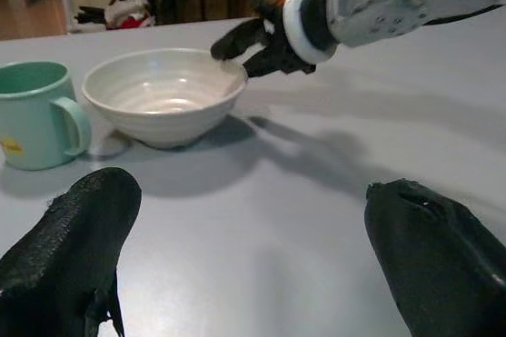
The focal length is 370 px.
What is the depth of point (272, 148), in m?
0.366
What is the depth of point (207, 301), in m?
0.232
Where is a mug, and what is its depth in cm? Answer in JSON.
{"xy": [30, 113], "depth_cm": 30.1}
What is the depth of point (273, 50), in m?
0.323
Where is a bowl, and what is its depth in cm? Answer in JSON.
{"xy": [163, 94], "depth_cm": 41.0}
